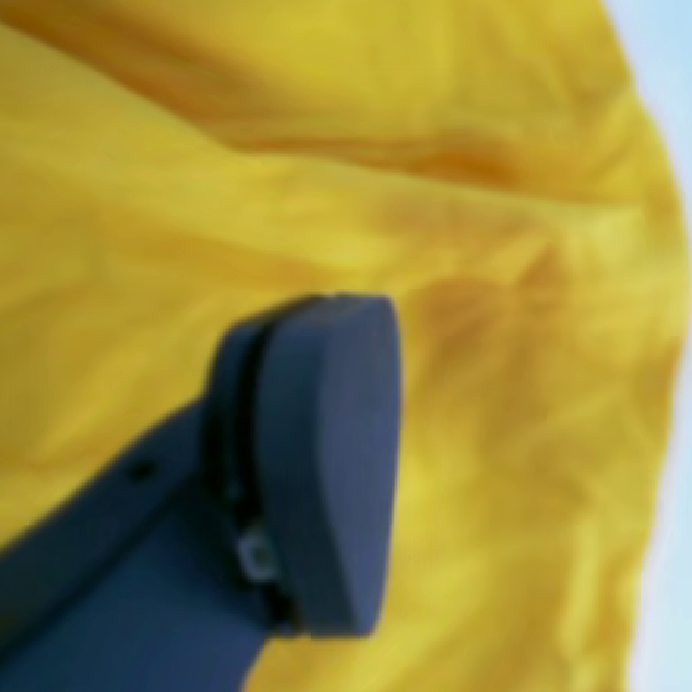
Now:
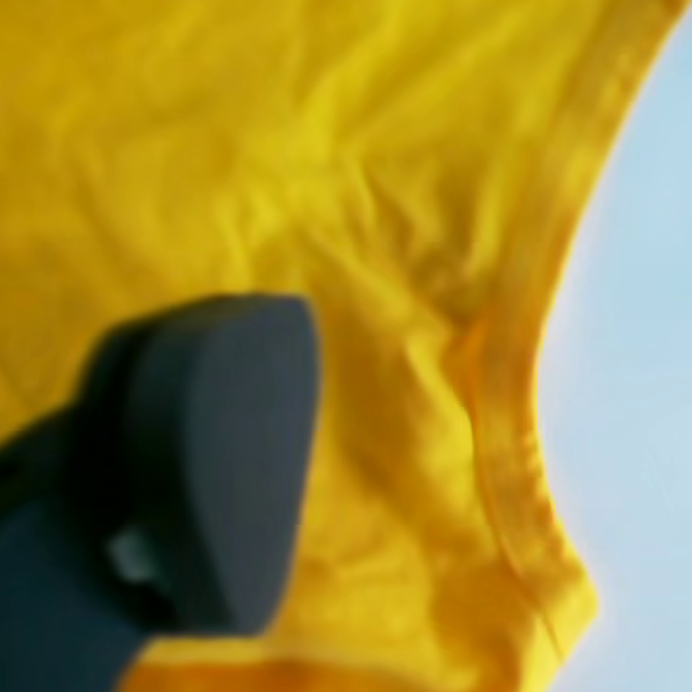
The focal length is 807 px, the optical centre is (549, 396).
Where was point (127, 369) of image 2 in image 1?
on the gripper
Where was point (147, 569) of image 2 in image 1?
on the gripper
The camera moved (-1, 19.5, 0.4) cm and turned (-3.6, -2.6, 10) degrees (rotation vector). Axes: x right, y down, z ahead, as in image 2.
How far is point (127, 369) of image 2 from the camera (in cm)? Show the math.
In image 1: it moves with the camera, so can't triangulate
Estimated depth ~ 7.3 cm
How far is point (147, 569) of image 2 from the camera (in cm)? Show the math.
In image 1: it moves with the camera, so can't triangulate
Estimated depth ~ 7.7 cm
